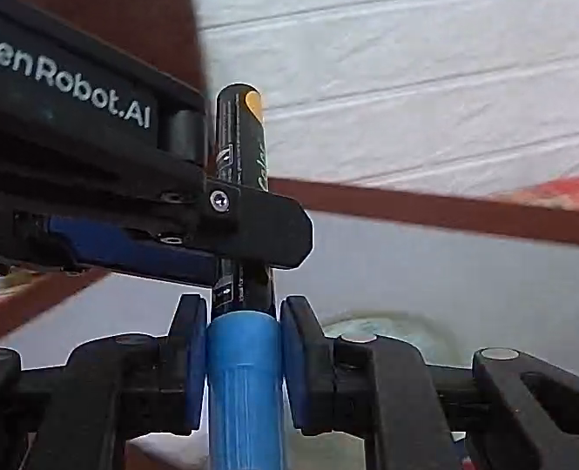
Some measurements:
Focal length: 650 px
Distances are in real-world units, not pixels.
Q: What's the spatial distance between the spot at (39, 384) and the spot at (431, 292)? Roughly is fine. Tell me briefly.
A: approx 24 centimeters
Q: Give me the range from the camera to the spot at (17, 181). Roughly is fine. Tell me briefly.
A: Depth: 9 centimeters.
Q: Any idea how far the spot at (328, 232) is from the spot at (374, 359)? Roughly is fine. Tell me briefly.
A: Just about 23 centimeters.
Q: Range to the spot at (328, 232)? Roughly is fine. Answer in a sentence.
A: The camera is 32 centimeters from the spot at (328, 232).
